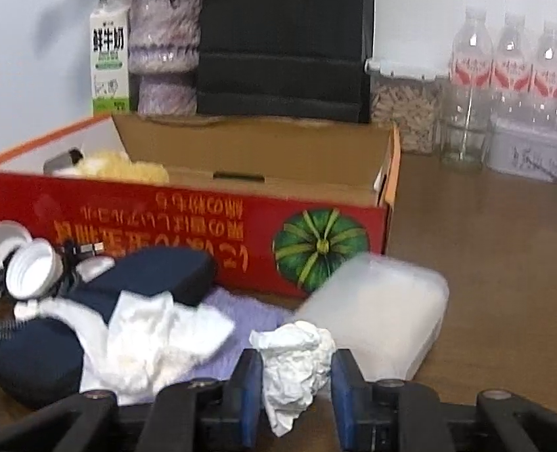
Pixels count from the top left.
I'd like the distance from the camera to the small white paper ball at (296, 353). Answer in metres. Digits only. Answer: 0.147
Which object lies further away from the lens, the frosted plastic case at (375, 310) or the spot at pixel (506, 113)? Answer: spot at pixel (506, 113)
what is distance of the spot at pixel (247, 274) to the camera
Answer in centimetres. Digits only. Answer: 31.6
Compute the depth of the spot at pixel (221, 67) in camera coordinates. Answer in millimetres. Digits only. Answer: 712
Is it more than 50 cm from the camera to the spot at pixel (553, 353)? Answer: no
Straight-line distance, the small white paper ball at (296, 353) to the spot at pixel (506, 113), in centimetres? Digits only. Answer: 62.3
